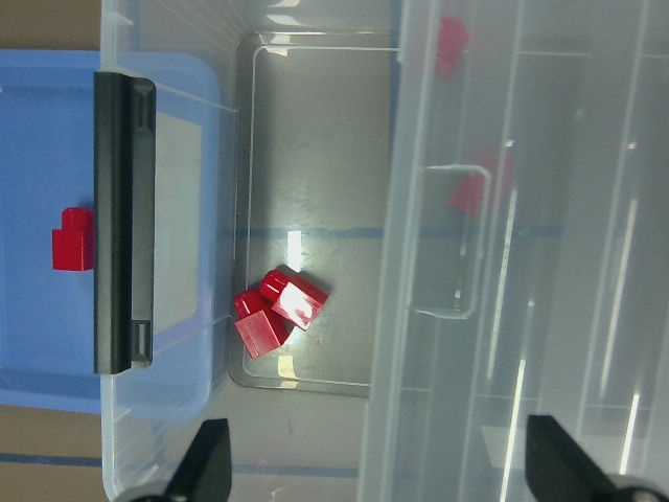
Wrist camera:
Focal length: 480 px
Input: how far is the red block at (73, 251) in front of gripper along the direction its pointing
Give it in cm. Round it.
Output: roughly 28 cm
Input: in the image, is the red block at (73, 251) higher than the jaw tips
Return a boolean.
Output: true
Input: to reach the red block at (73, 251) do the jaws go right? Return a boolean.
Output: false
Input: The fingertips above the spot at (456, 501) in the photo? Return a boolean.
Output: true
